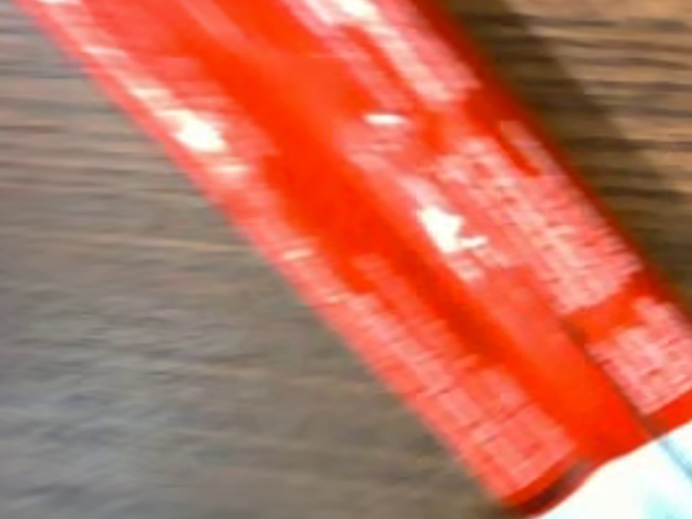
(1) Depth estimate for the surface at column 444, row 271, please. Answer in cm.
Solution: 7.6cm.
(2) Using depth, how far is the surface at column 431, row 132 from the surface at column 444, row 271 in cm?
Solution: 1.2cm.
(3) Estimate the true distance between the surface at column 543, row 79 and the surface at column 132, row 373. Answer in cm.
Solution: 5.9cm.
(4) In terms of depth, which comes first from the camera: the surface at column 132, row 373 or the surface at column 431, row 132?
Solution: The surface at column 431, row 132.
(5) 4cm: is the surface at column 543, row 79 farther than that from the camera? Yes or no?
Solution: Yes.
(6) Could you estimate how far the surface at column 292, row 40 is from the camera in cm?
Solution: 7.5cm.
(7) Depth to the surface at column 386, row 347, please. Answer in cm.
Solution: 7.9cm.
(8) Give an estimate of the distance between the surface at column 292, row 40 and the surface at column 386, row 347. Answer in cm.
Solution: 2.8cm.
